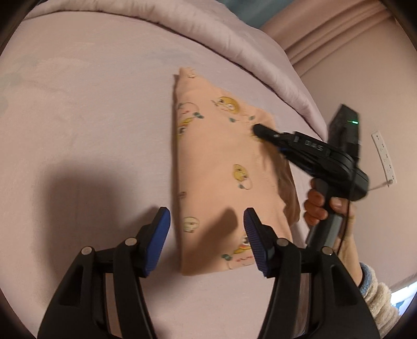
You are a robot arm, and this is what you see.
Input: Give the depth of the rolled pink duvet at pixel (208, 34) relative to the camera. No need to be exact. Tell me briefly.
Output: Looks like 24 cm.
Input: Which of the two, the surface at (128, 60) or the pink bed sheet at pixel (86, 130), is further from the camera? Tell me briefly.
Output: Farther: the surface at (128, 60)
Input: How far away does the surface at (72, 162) sit from the point where this was shot? No need to be exact. Tell me briefly.
Output: Roughly 8 cm.
